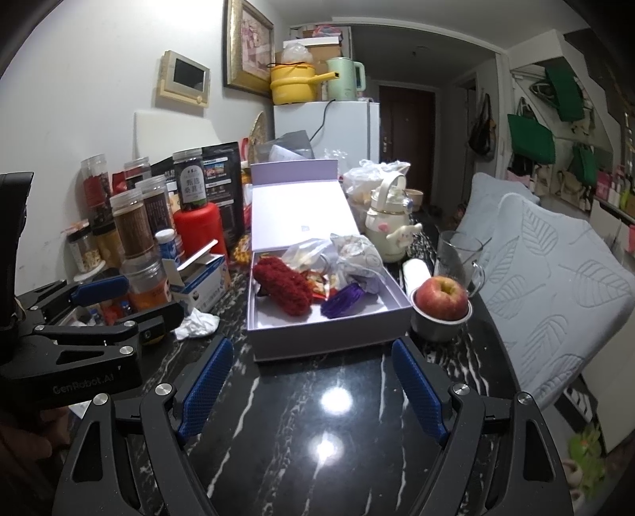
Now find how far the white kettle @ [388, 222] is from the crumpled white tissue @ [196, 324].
I'd say 15.6 inches.

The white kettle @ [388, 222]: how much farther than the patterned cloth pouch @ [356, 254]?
Roughly 3.9 inches.

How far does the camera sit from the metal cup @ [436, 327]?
The metal cup @ [436, 327] sits about 11.5 inches away.

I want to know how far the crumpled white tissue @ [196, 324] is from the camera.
13.4 inches from the camera.

